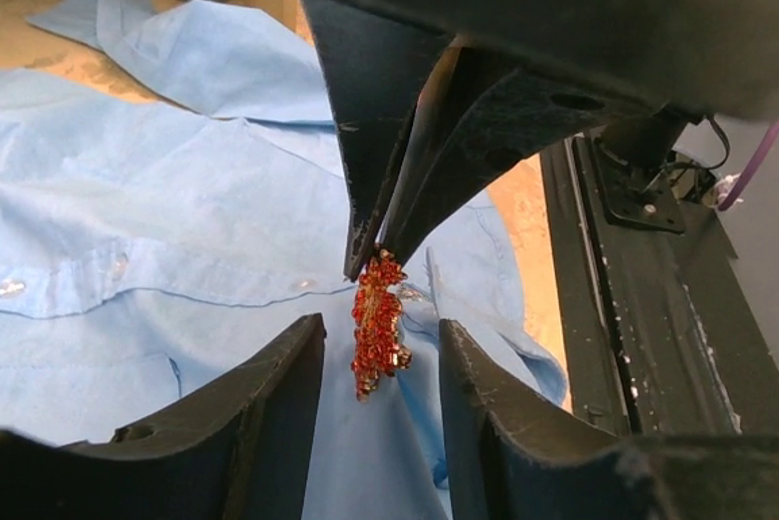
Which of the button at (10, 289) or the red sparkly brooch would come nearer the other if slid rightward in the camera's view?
the button

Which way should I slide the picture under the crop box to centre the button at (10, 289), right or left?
right

